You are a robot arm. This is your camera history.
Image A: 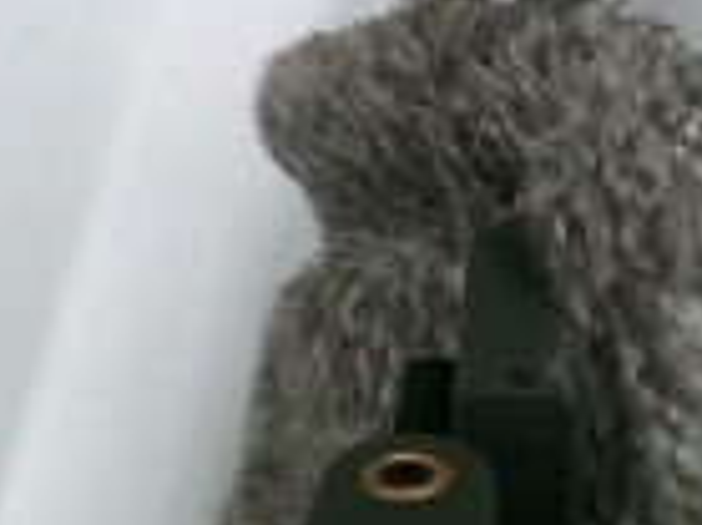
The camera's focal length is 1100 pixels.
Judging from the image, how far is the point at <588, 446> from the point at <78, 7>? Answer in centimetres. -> 28.9 cm
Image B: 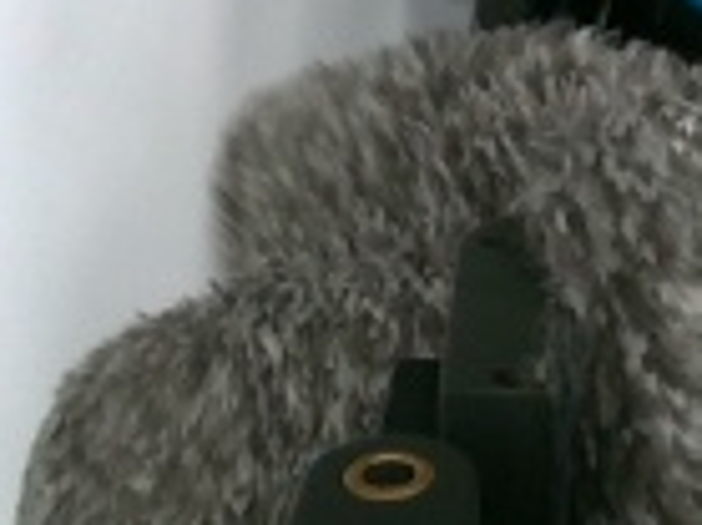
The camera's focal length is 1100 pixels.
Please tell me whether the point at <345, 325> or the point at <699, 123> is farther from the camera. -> The point at <345, 325>
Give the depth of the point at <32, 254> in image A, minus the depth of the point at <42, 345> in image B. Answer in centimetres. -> 10.6 cm
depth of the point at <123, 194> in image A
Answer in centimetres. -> 30.9 cm
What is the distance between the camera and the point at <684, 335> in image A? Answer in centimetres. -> 8.4 cm
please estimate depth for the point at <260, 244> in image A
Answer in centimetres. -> 29.8 cm
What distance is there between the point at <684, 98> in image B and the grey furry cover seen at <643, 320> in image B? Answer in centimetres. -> 2.1 cm
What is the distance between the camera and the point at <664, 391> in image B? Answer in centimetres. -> 8.2 cm
